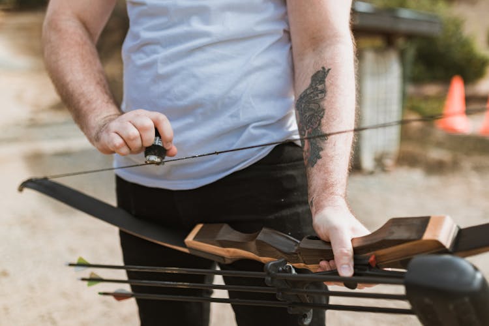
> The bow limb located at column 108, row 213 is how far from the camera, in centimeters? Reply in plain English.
165 centimeters or so.
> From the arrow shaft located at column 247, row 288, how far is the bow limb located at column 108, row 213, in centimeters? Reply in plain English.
~47 centimeters
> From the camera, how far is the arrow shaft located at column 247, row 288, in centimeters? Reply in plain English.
Approximately 127 centimeters.
